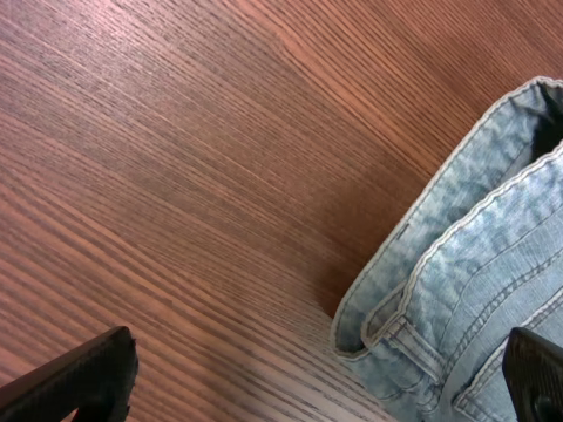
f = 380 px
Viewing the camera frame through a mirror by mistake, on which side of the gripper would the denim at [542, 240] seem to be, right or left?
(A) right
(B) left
(B) left
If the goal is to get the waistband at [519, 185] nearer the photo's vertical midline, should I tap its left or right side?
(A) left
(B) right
(B) right
